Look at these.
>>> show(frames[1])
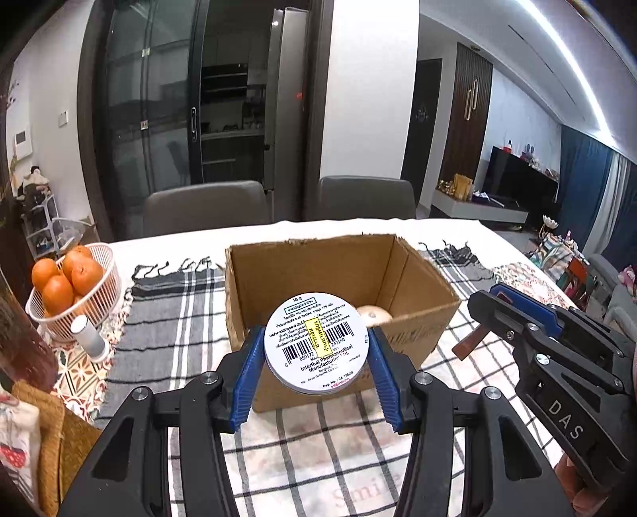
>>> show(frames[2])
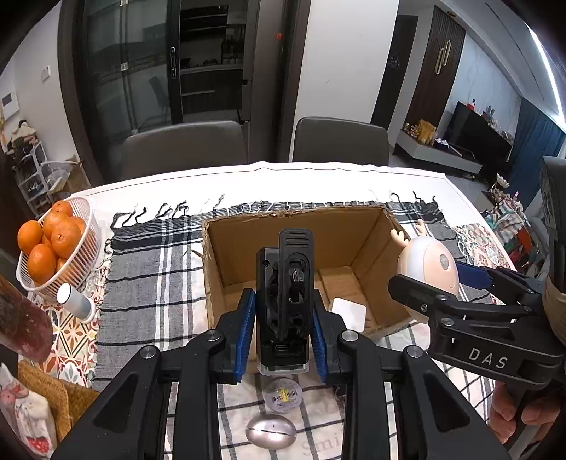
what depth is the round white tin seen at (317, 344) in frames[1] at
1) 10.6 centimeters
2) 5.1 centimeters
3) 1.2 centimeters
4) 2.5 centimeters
1) 10.6 centimeters
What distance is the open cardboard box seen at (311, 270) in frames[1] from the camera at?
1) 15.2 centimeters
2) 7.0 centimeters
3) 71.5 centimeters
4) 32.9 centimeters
4) 32.9 centimeters
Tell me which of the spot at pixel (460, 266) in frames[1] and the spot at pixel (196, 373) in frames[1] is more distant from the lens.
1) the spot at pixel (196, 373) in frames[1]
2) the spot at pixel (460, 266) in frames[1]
2) the spot at pixel (460, 266) in frames[1]
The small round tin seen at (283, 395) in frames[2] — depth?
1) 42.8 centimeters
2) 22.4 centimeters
2) 22.4 centimeters
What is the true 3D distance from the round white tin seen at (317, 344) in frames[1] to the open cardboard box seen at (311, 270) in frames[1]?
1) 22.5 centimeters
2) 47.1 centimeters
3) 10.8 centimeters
1) 22.5 centimeters
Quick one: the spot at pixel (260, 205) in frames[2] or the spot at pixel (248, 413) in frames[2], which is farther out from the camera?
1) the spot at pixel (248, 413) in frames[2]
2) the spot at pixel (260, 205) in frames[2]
2) the spot at pixel (260, 205) in frames[2]
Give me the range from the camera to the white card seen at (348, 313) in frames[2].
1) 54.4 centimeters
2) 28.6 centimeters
2) 28.6 centimeters
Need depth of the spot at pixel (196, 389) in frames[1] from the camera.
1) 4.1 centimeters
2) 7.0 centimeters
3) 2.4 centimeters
2) 7.0 centimeters
